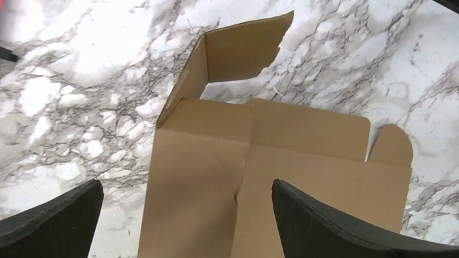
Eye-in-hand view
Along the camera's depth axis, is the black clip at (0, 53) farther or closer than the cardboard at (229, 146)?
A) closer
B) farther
B
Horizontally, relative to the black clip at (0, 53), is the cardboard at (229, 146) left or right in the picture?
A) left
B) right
B
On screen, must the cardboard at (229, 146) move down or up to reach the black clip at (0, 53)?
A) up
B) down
A
